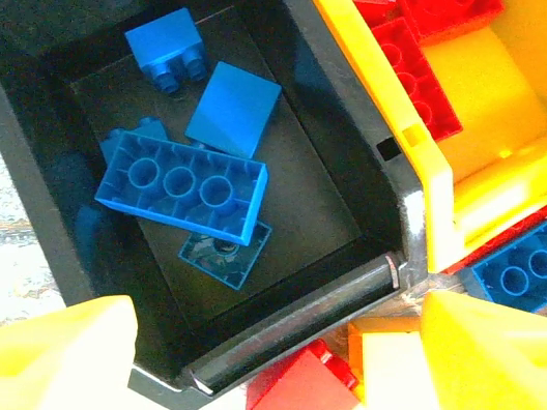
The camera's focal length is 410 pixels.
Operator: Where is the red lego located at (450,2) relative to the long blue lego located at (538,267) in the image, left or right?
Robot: left
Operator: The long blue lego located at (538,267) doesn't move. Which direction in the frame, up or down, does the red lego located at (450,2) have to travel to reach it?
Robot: down
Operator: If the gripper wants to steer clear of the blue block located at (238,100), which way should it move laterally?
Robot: right
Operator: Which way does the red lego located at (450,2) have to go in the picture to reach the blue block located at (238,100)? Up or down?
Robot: down
